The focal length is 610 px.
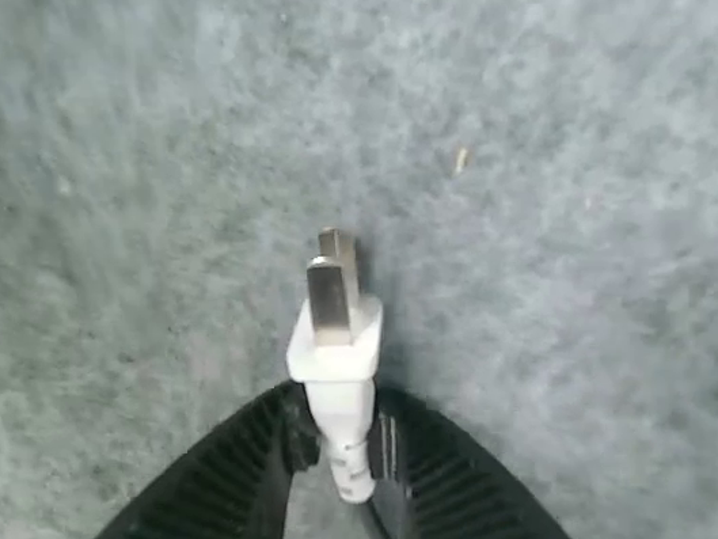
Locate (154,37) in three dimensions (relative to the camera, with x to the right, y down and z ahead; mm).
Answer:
(-37, -42, 112)

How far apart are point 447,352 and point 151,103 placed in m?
0.073

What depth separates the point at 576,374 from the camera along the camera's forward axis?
11.5 cm

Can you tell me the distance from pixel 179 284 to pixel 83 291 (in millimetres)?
23

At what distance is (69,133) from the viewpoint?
0.122m

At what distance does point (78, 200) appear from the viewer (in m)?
0.126

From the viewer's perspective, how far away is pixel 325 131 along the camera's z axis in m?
0.111

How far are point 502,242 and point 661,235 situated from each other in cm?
2.6

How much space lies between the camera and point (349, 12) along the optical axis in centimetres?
10.3

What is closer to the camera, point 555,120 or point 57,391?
point 555,120

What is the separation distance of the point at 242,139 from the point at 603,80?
63mm

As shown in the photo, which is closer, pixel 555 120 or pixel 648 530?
pixel 555 120

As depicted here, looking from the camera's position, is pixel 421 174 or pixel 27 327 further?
pixel 27 327

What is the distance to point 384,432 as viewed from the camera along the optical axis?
0.111 m

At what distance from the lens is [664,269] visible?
105 millimetres

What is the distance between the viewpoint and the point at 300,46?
107mm

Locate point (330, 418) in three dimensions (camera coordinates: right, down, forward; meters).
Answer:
(-0.005, 0.027, 0.110)

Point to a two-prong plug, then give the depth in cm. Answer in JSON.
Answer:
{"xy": [334, 315], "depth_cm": 10.4}
